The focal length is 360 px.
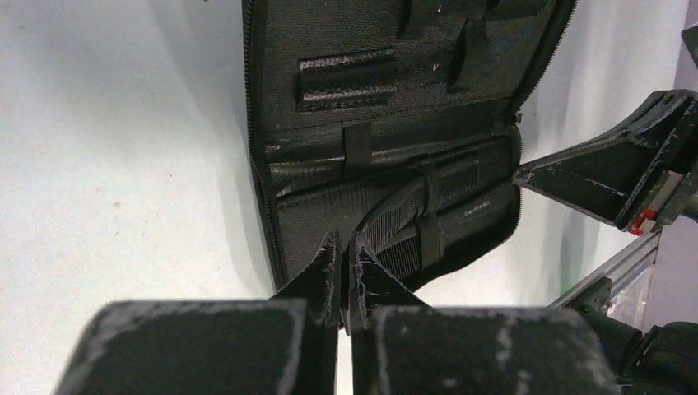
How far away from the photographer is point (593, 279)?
0.47 metres

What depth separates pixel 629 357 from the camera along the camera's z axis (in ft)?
1.22

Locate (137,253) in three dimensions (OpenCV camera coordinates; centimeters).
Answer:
(-9.3, 2.4, 15.3)

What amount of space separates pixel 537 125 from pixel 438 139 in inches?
5.60

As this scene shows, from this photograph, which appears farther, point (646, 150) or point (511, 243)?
point (511, 243)

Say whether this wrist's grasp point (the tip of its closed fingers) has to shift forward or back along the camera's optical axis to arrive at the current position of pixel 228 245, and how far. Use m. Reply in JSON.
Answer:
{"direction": "forward", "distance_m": 0.027}

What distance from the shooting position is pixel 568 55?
12.83 inches

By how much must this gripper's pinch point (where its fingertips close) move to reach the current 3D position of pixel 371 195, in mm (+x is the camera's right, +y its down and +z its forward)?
(13, -21, 60)

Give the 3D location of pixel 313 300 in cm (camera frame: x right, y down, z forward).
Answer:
(-0.9, 2.3, 8.0)

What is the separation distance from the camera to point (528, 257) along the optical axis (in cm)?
35.6

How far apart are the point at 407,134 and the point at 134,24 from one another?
0.477 ft

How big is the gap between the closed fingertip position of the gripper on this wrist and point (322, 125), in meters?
0.06

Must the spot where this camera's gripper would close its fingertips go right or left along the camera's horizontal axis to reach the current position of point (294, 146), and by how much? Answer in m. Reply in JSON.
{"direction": "left", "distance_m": 0.027}

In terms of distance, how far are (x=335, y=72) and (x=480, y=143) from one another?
0.456 feet

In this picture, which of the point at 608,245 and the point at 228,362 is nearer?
the point at 228,362

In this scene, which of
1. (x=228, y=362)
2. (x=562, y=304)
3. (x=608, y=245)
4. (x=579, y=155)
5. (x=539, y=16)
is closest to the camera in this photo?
(x=228, y=362)

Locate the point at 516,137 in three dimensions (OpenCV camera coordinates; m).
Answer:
(0.129, -0.047, 0.275)

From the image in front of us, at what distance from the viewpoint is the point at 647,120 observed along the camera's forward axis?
0.803 feet

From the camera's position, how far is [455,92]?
220 millimetres

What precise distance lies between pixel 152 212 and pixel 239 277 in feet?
0.18

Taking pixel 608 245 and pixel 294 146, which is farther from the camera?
pixel 608 245

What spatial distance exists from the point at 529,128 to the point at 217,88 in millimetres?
266

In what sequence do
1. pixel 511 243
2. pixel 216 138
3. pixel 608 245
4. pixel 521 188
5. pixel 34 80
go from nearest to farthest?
pixel 34 80
pixel 216 138
pixel 521 188
pixel 511 243
pixel 608 245

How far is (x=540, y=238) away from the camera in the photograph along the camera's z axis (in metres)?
0.36

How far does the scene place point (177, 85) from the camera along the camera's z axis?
0.15 metres

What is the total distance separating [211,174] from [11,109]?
7.1 centimetres

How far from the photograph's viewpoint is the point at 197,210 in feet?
0.54
